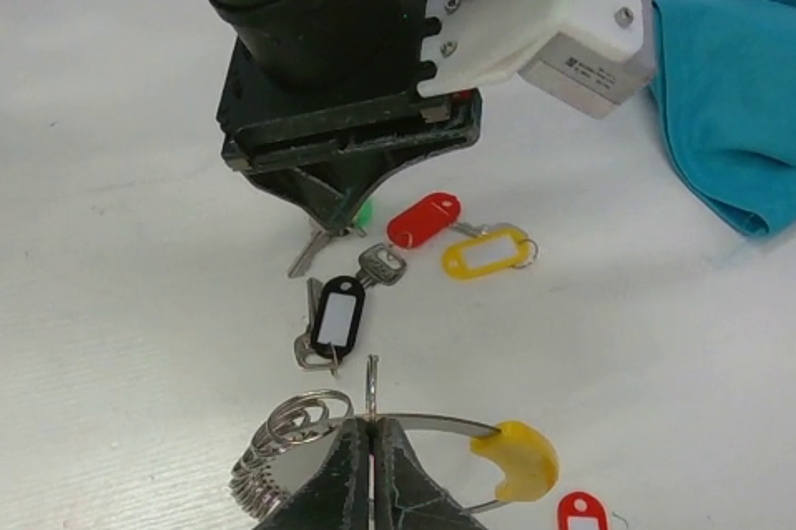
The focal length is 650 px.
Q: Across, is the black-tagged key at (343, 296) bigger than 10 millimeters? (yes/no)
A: yes
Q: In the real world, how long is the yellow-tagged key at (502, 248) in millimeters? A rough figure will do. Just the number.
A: 51
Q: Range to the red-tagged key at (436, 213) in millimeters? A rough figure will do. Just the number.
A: 356
